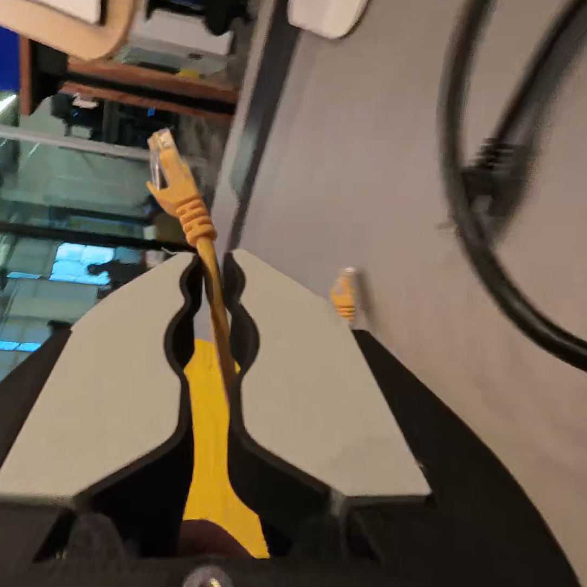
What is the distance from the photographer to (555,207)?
0.566 ft

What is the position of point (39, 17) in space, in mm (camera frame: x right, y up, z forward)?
(-210, 226, 322)

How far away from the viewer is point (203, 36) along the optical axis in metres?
3.52

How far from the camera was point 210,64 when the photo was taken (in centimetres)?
384.5

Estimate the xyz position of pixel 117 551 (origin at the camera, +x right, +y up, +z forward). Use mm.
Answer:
(-23, -33, 52)

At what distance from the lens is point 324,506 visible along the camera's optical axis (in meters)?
0.07

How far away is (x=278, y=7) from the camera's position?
0.48 meters

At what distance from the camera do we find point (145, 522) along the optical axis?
70 mm

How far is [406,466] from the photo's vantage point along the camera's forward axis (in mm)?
71

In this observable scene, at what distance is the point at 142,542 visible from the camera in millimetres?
128

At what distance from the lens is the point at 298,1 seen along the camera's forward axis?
412 mm

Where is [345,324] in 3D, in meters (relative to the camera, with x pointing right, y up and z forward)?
(0.010, -0.007, 0.100)
